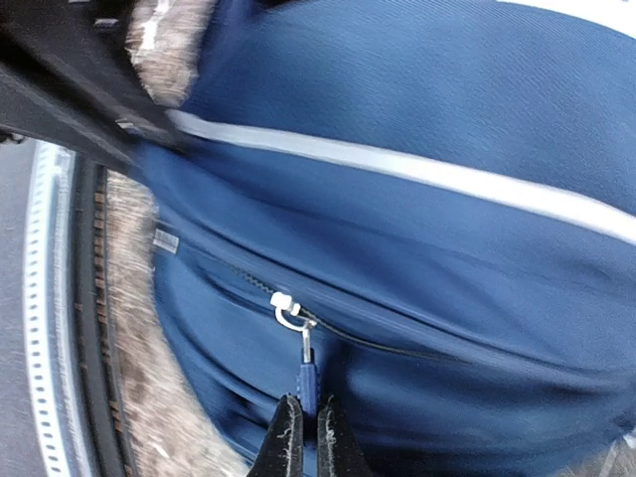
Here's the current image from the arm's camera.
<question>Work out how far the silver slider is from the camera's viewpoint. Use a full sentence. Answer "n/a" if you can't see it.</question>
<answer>The silver slider lies at roughly 10.8 cm from the camera.</answer>
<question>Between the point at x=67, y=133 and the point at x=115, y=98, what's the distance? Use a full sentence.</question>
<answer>The estimated distance from the point at x=115, y=98 to the point at x=67, y=133 is 1.8 cm.</answer>
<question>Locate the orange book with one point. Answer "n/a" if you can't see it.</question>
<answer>n/a</answer>
